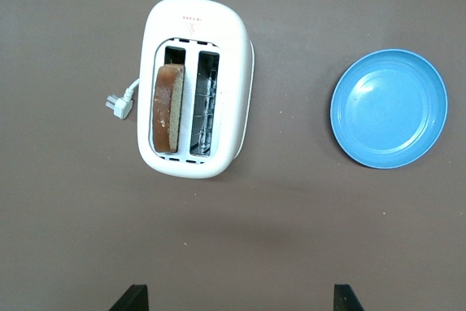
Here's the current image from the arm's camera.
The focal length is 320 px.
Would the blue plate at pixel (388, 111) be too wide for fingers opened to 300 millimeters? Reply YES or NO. NO
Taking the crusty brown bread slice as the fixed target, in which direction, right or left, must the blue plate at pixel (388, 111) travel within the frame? left
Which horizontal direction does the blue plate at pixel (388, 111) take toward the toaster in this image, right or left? left
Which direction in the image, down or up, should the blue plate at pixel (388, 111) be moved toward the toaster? up
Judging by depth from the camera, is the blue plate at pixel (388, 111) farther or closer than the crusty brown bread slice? farther
